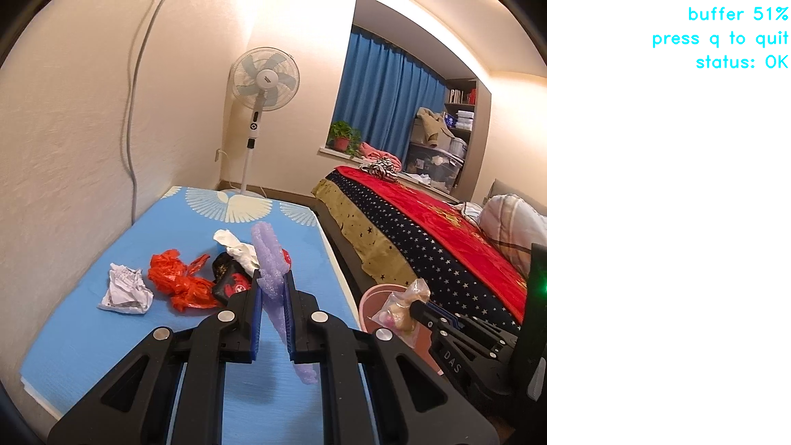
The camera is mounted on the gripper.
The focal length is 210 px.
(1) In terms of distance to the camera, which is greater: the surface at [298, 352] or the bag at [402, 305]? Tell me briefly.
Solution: It's the bag at [402, 305].
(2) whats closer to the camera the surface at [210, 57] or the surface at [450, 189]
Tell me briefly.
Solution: the surface at [210, 57]
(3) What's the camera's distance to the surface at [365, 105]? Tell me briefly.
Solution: Approximately 6.5 ft.
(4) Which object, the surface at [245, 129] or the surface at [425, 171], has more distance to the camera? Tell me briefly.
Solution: The surface at [425, 171] is further.
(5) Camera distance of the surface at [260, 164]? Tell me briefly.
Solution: 5.2 ft, roughly.
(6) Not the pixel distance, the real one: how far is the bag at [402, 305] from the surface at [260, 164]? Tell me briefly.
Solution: About 5.1 ft apart.
